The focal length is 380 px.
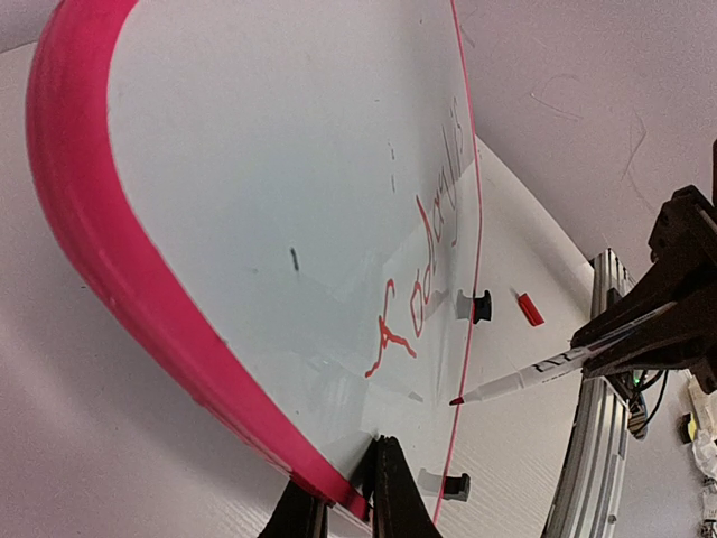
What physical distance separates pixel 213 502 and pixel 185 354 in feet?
0.632

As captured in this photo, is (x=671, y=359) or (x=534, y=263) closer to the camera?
(x=671, y=359)

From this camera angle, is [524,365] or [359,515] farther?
[524,365]

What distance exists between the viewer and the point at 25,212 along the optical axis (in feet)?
0.659

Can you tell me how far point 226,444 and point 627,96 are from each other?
0.678m

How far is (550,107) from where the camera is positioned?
52.5 cm

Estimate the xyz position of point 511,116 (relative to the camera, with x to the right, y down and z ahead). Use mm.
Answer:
(275, -246, 566)

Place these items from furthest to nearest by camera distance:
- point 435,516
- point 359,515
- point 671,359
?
point 435,516 > point 671,359 > point 359,515

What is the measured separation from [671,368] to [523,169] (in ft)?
1.711

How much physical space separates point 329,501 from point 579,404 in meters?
0.435

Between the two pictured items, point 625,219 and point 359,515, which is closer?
point 359,515

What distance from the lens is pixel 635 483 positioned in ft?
1.147

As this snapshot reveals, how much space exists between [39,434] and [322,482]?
0.192 m

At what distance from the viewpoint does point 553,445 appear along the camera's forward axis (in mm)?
327

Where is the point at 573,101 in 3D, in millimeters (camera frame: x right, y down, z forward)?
(362, -259, 500)

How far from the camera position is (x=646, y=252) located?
0.550 meters

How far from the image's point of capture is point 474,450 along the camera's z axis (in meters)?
0.281

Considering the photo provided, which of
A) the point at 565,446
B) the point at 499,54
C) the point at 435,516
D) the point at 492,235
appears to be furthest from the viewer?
the point at 499,54

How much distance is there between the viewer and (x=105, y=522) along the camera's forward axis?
0.145 metres

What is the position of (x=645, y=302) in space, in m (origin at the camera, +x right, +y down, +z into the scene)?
(0.140, 0.018, 0.141)

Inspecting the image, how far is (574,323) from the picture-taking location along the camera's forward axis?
1.494 ft

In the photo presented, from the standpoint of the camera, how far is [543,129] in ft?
1.806
